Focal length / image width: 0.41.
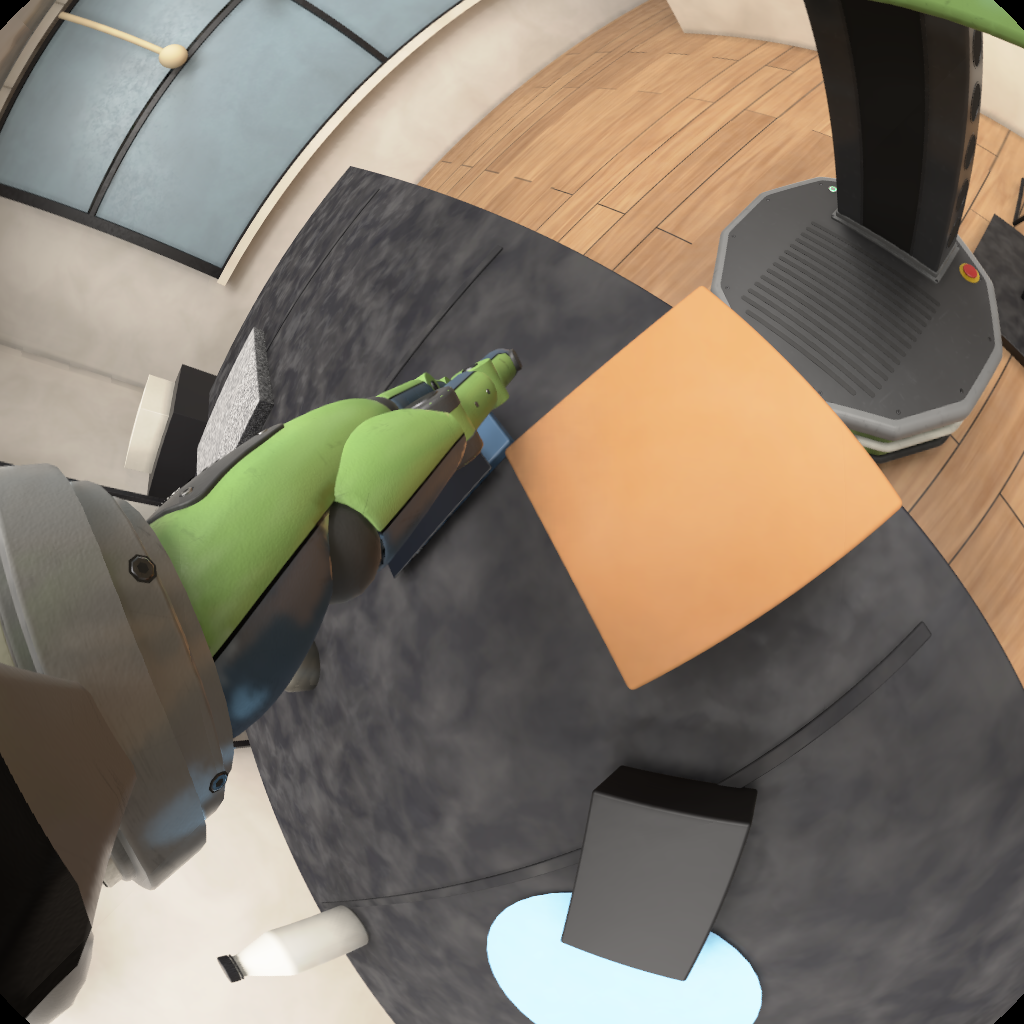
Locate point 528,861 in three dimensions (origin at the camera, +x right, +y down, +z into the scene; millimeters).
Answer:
(11, 239, 221)

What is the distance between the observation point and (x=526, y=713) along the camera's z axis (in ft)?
0.809

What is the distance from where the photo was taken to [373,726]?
0.327 metres

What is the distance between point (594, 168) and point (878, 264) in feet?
4.026

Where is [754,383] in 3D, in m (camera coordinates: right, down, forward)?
(0.074, -0.039, 0.111)

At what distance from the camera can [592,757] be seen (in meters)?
0.216

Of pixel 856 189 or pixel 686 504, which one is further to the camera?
pixel 856 189

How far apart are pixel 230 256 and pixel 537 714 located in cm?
269.8

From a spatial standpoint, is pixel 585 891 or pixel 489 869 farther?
pixel 489 869

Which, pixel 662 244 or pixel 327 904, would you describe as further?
pixel 662 244

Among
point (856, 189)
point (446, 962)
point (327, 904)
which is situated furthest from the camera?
point (856, 189)

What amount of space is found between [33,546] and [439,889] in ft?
1.276

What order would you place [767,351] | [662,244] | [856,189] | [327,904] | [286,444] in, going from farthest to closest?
[662,244]
[856,189]
[327,904]
[767,351]
[286,444]

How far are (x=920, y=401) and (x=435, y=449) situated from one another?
30.69 inches

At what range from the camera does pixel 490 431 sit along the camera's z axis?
29.0 cm

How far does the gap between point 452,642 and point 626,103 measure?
2217mm

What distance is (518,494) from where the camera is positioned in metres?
0.279

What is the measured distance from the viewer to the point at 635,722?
20.7 cm

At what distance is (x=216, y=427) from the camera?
0.720m

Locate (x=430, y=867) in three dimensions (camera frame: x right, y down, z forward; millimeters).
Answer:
(-69, 301, 265)

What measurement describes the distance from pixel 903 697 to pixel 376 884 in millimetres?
469

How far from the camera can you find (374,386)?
1.340ft

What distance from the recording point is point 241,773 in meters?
1.138
